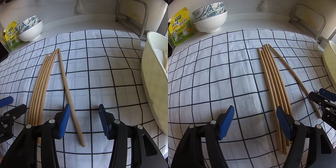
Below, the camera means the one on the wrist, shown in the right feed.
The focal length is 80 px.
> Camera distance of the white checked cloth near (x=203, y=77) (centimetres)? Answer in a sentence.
From the viewpoint of this photo, the white checked cloth near (x=203, y=77) is 15.2 centimetres away.
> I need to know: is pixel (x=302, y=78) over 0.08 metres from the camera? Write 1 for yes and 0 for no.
1
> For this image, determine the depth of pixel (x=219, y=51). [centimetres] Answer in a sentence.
Pixel (x=219, y=51) sits 18.4 centimetres from the camera.
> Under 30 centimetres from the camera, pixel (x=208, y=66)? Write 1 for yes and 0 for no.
1
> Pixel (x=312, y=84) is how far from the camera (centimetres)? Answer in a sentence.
The estimated depth of pixel (x=312, y=84) from the camera is 16.1 centimetres.
